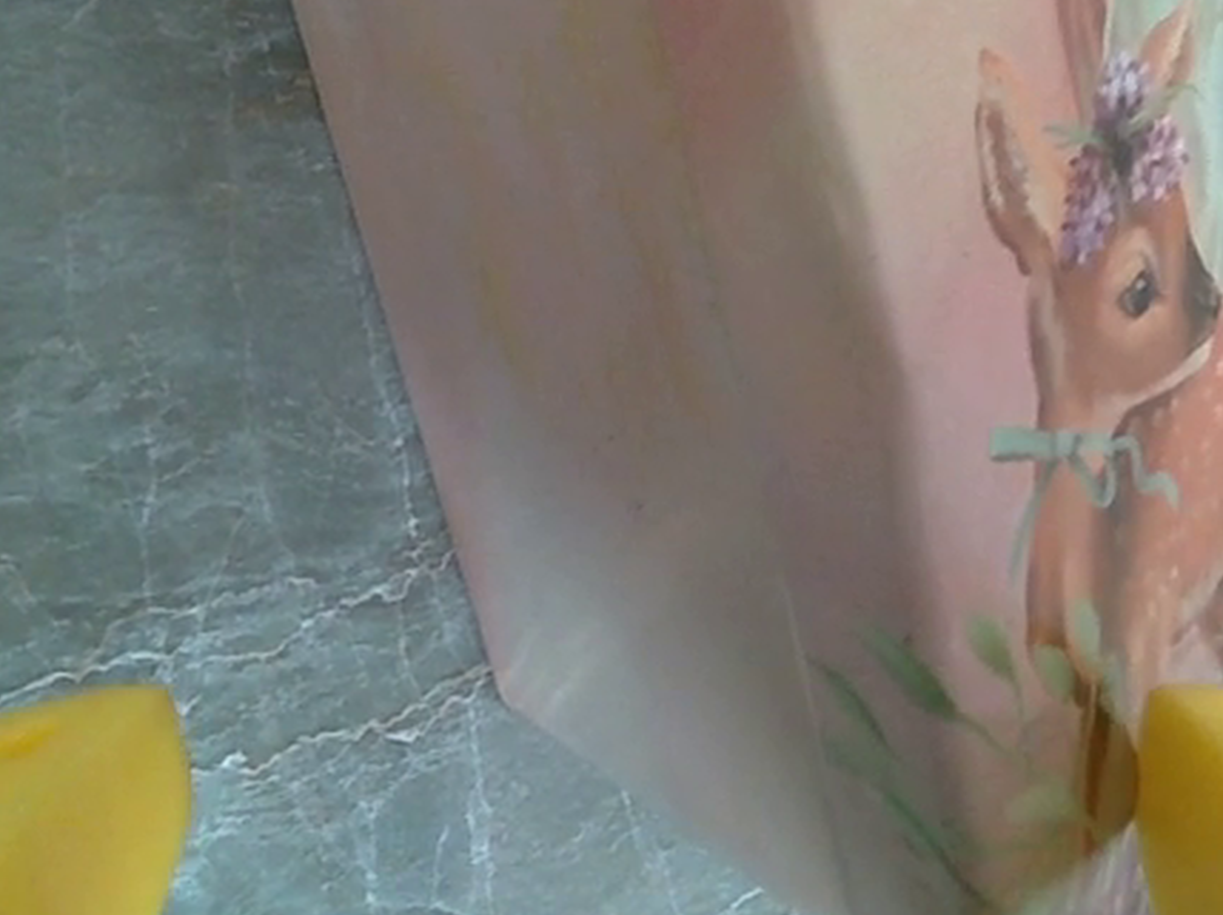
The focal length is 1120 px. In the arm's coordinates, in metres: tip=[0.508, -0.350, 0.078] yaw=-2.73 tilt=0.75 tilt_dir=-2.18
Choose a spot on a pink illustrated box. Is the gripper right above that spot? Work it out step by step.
Pink illustrated box: pixel (942, 104)
Spot straight below the gripper: (352, 572)
Error right in the image ≈ 0.007 m
Error up in the image ≈ 0.051 m
Image right, in the arm's axes = (cos(yaw), sin(yaw)) = (cos(-2.73), sin(-2.73)) = (-0.916, -0.400)
Image up, in the arm's axes = (-sin(yaw), cos(yaw)) = (0.400, -0.916)
Move = error right · image right + error up · image up = 0.007 · (-0.916, -0.400) + 0.051 · (0.400, -0.916) = (0.014, -0.050) m
Target = tip + move = (0.508, -0.350) + (0.014, -0.050) = (0.522, -0.400) m
Distance to move = √(0.014² + (-0.050)²) = 0.052 m
Lined up (within 0.02 m)? 0.052 ≥ 0.02, so no
